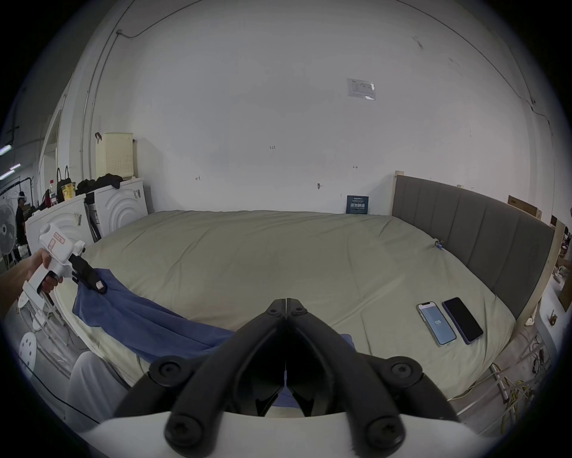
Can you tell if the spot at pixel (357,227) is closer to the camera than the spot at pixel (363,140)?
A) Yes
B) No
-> A
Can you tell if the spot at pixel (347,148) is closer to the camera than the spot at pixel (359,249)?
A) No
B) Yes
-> A
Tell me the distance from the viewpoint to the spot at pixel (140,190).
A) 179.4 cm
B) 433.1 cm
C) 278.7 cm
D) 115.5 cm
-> D
